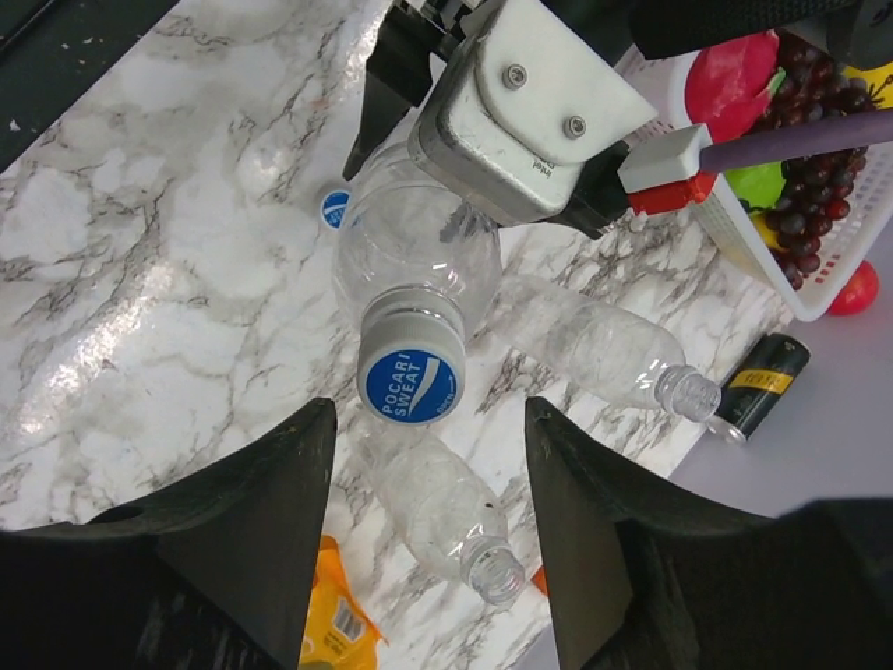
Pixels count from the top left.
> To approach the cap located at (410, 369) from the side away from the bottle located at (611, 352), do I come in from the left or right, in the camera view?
left
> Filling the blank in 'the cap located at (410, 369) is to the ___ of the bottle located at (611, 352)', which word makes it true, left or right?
left
